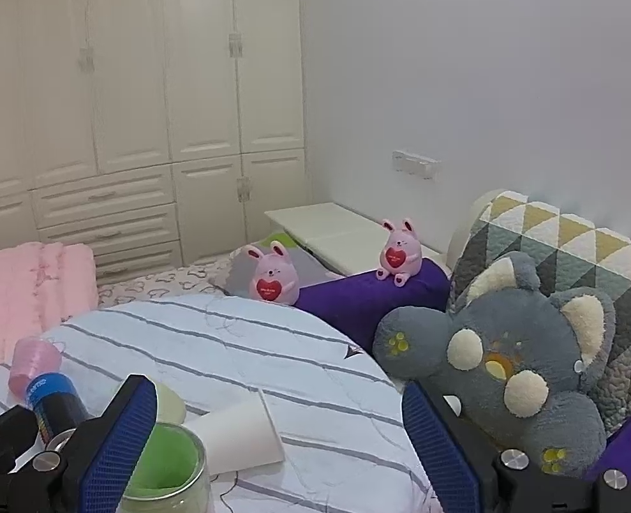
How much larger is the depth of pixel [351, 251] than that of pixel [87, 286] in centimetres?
29 centimetres

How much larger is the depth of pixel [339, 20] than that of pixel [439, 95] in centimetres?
41 centimetres

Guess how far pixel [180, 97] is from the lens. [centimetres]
189 centimetres

